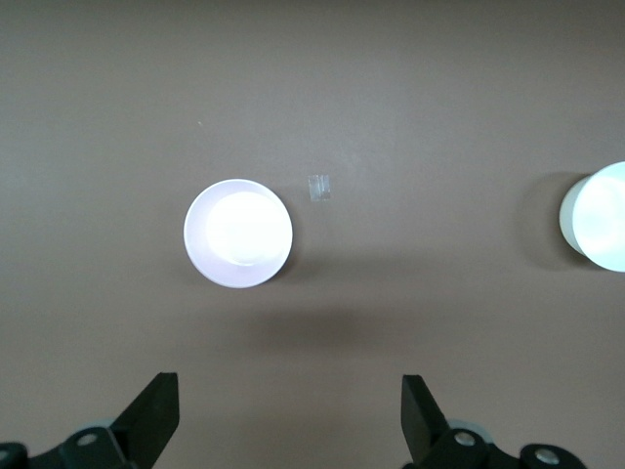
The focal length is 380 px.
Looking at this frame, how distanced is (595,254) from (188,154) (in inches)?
18.79

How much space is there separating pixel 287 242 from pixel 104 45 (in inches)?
12.39

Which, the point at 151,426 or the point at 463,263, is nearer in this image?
the point at 151,426

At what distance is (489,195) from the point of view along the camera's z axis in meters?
0.442

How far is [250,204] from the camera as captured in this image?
447mm

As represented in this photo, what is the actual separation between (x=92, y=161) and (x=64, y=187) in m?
0.046

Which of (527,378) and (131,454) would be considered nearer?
(131,454)

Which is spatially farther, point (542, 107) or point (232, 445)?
point (232, 445)

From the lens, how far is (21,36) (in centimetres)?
43.9

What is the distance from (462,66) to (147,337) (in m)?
0.494

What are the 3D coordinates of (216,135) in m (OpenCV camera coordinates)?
(-0.117, -0.122, 0.444)

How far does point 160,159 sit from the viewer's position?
1.469 ft

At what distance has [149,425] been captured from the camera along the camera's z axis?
4.88 inches

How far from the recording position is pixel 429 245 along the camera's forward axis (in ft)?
1.469

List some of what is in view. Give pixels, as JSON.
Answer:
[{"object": "small clear scrap", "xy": [319, 187]}]

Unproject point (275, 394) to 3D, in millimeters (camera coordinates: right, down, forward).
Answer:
(-49, 192, 466)

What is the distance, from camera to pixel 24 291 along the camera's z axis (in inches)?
18.23

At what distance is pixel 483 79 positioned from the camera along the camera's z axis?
431 millimetres
